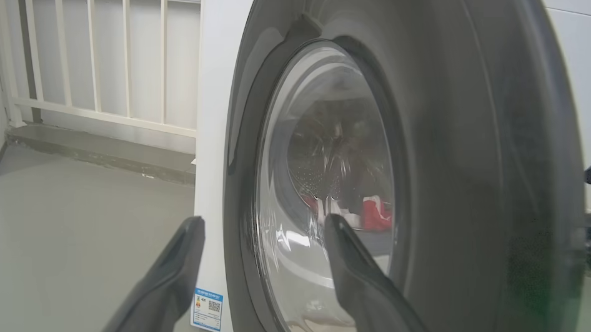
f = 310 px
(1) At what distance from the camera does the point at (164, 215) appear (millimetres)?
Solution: 1179 millimetres
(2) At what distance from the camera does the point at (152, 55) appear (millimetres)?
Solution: 1324 millimetres
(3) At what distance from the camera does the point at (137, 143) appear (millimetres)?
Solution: 1567 millimetres
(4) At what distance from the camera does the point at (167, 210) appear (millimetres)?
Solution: 1225 millimetres
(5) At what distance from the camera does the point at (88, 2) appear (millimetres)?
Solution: 1254 millimetres
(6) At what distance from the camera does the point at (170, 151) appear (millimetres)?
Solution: 1592 millimetres
